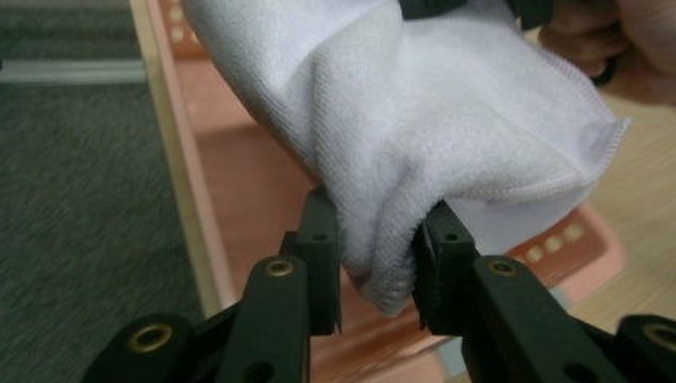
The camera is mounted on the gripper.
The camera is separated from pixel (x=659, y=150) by 492 mm.
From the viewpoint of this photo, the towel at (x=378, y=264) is 93 mm away.
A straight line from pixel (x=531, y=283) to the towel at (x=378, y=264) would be 38 mm long.
